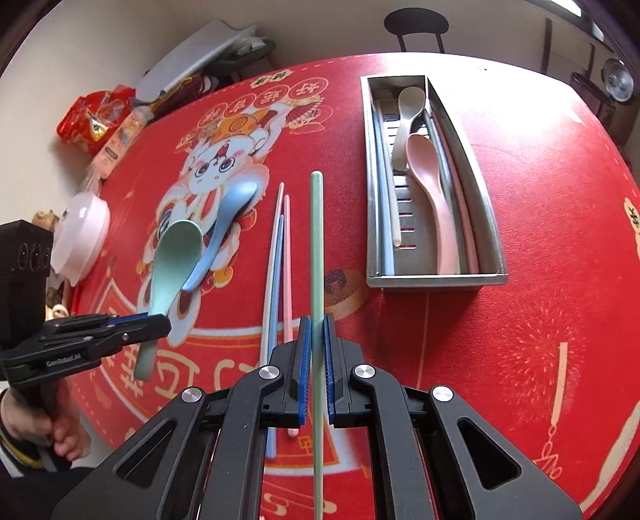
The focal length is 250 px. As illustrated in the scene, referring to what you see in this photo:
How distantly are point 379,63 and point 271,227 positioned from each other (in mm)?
381

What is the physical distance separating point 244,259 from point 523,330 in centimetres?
26.5

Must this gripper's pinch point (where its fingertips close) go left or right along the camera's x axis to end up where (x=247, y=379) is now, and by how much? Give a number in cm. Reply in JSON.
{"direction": "left", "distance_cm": 2.4}

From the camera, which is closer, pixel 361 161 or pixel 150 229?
pixel 361 161

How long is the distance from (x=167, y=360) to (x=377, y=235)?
9.90 inches

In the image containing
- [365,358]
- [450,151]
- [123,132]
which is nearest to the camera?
[365,358]

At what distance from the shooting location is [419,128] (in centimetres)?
24.2

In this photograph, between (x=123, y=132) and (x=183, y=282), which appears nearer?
(x=183, y=282)

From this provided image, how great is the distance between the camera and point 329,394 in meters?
0.073

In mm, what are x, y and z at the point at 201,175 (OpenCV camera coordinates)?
(-174, -138, 331)

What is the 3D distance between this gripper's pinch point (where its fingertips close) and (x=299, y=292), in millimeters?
84

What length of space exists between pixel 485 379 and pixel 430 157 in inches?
7.94

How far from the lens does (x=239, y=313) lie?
0.726 ft

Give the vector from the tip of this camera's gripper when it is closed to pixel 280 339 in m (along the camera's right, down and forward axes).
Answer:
(-0.031, 0.025, 0.071)

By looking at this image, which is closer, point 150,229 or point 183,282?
point 183,282

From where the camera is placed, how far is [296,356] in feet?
0.291

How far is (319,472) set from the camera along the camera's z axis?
10.5 centimetres

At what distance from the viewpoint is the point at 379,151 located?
9.34 inches

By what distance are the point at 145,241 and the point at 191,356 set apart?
0.219m

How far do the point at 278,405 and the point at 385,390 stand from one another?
0.110ft

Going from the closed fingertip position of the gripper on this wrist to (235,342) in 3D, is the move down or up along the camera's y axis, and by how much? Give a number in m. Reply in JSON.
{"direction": "down", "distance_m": 0.033}

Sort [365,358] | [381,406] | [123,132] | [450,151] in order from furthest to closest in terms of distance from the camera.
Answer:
[123,132] > [450,151] > [365,358] > [381,406]

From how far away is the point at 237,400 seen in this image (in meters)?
0.065

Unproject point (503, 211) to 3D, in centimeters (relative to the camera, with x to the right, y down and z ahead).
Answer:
(17.5, -5.1, 17.8)

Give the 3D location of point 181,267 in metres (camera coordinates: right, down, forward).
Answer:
(-0.106, 0.001, 0.175)

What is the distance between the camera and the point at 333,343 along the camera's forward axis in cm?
9.5

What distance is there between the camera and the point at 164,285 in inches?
6.69
